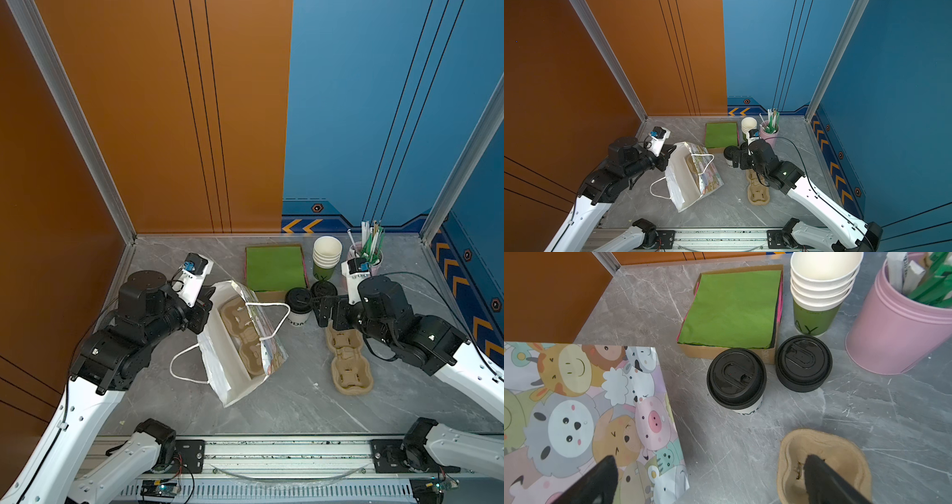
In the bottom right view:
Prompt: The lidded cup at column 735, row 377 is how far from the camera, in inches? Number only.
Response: 10.5

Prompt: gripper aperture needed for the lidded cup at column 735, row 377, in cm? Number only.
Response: 8.7

